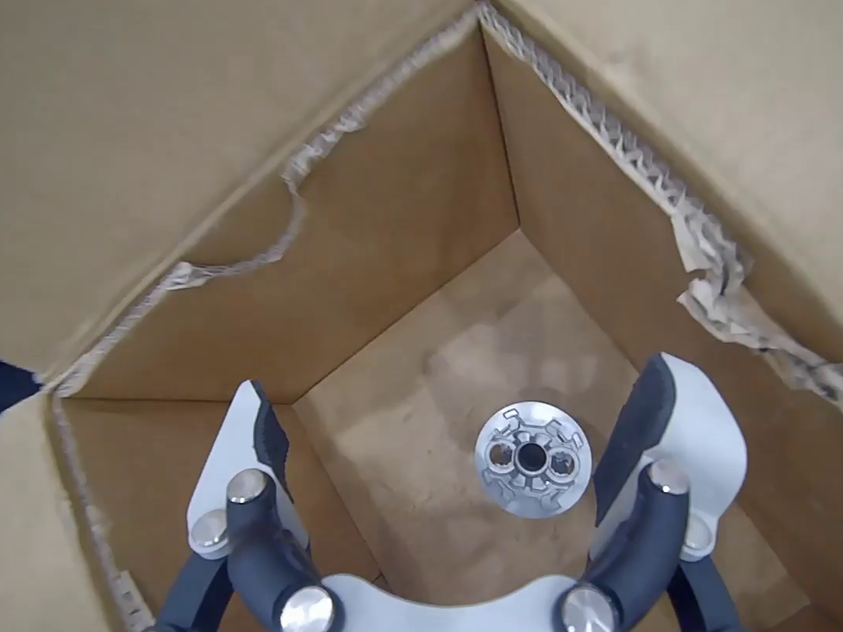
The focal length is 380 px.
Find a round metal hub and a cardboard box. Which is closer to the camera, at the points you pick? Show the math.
Round metal hub: at (530, 452), depth ≈ 19.1 cm
Cardboard box: at (354, 184), depth ≈ 15.4 cm
Comparison: 15.4 < 19.1
Closer to the camera: cardboard box
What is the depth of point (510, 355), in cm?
25.4
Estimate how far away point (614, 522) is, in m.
0.079
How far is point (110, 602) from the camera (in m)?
0.130
